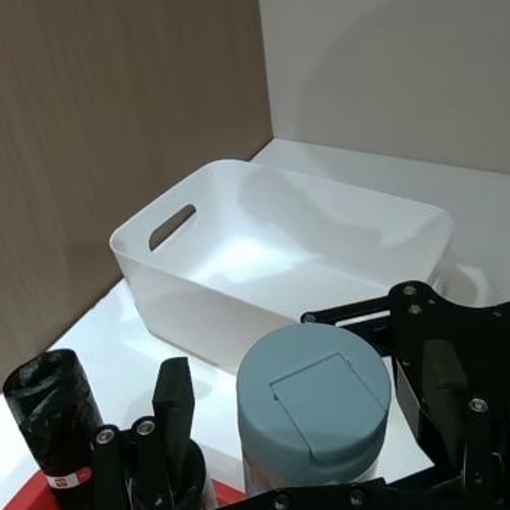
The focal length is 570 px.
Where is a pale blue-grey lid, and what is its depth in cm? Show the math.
Location: (312, 383)
Edge pixels: (237, 404), (389, 404)
Size in pixels = 389 - 237 = 152 px
Actual size ~ 4.5 cm
Depth = focal length * actual size / size in pixels = 570 * 4.5 / 152 = 16.9 cm
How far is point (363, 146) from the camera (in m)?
0.895
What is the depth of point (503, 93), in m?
0.751
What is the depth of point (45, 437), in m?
0.341
